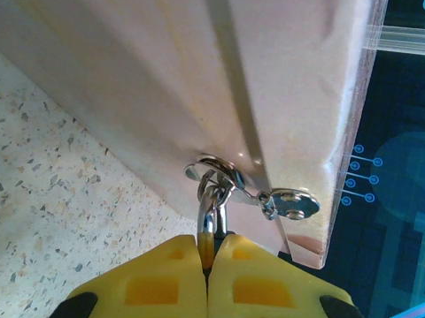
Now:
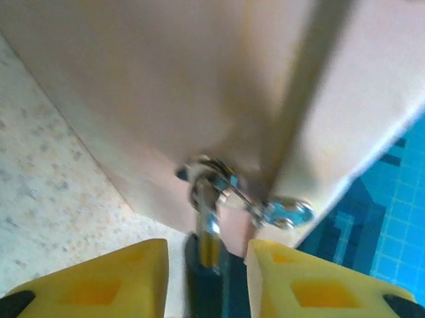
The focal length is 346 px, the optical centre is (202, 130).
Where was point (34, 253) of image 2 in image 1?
[75, 243]
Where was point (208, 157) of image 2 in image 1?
moved
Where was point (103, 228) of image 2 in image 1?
[145, 225]
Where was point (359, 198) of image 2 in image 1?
out of view
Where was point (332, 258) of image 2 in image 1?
[416, 265]
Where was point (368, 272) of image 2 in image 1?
out of view
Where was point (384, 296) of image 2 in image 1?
on the gripper
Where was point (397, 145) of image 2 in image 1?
out of view
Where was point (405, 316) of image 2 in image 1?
on the gripper
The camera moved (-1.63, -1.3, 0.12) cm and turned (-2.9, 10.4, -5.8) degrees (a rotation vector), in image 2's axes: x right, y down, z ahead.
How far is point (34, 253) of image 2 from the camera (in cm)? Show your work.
Same point in image 1: (75, 243)
Lens distortion: small
Corrected for the turn = (75, 243) rotated by (2.9, -10.4, 5.8) degrees = (-11, 216)
Parallax in x = -11 - 34 = -45 px
Pixels from centre = -11 - 202 = -213 px
Depth = (focal length · move right - pixels from centre · move ahead) / parallax = (346 · (-1.63) - (-213) · 0.12) / (-45) = (-563.98 - (-25.56)) / (-45) = -538.42 / (-45) = 12.0 cm
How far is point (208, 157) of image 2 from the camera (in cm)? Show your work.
Same point in image 1: it moved, so can't triangulate
Depth by eye ≈ 9.7 cm
